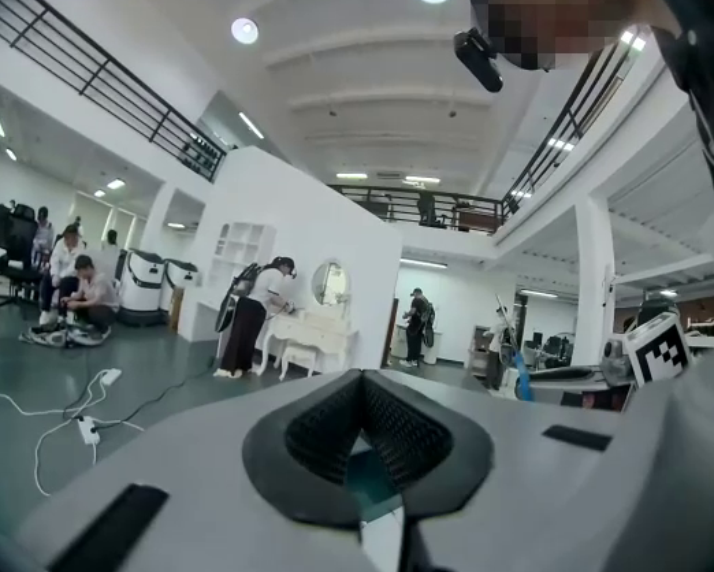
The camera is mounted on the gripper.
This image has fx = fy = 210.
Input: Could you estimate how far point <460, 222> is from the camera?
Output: 3966 millimeters.
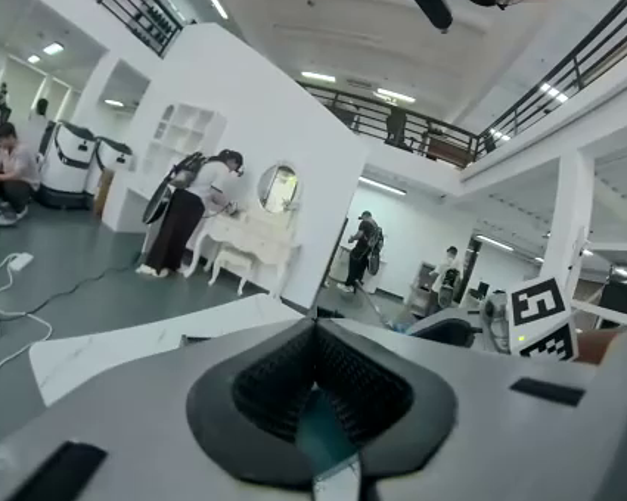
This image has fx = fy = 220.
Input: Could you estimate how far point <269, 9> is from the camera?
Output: 3845 millimeters.
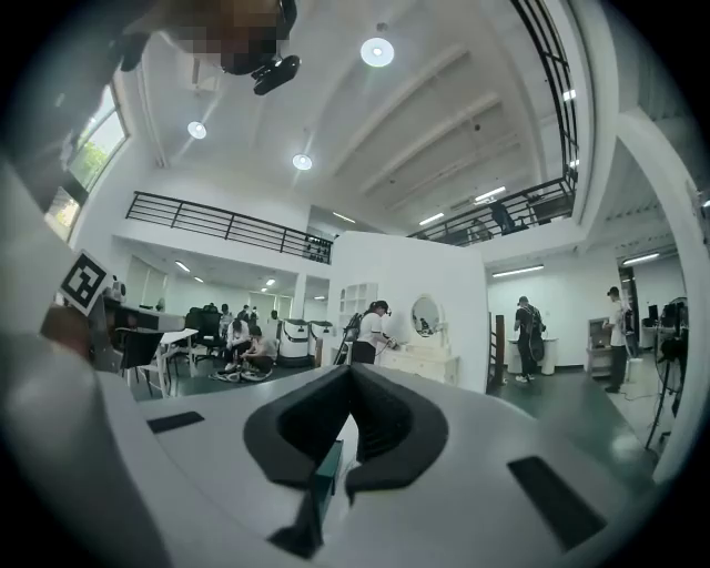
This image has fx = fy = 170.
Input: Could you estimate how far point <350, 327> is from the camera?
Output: 2204 millimeters.
